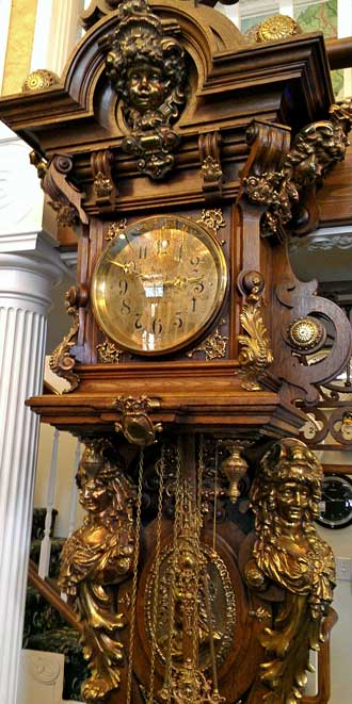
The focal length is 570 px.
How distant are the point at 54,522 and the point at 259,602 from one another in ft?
7.27

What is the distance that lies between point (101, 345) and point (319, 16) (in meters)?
1.88

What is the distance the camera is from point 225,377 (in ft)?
3.05

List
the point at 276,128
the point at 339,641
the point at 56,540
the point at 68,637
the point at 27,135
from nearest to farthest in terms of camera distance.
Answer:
the point at 276,128, the point at 27,135, the point at 68,637, the point at 56,540, the point at 339,641

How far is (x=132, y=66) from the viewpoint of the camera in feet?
3.20

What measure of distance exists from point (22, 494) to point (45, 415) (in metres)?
0.42

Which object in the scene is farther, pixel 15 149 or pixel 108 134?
pixel 15 149

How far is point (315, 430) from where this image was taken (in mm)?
1268

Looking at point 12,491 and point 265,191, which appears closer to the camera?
point 265,191

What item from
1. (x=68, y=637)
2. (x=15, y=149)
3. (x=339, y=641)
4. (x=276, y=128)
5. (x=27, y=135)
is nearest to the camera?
(x=276, y=128)

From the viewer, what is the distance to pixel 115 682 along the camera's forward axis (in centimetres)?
105

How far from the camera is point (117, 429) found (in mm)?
914

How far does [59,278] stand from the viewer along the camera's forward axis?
4.88 feet

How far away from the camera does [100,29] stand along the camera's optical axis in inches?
39.7

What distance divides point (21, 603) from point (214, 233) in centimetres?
93

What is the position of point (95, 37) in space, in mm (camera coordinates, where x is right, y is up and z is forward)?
(-144, 562, 1014)

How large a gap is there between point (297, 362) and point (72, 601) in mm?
621

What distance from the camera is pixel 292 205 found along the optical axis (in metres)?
1.10

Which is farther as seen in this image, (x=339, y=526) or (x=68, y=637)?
(x=339, y=526)

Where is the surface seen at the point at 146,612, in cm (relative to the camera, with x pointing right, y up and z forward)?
(-5, -48, 105)

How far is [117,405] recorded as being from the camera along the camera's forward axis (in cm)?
90

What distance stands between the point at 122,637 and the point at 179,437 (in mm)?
404

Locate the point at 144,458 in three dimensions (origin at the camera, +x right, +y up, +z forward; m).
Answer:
(-0.06, -0.20, 1.09)
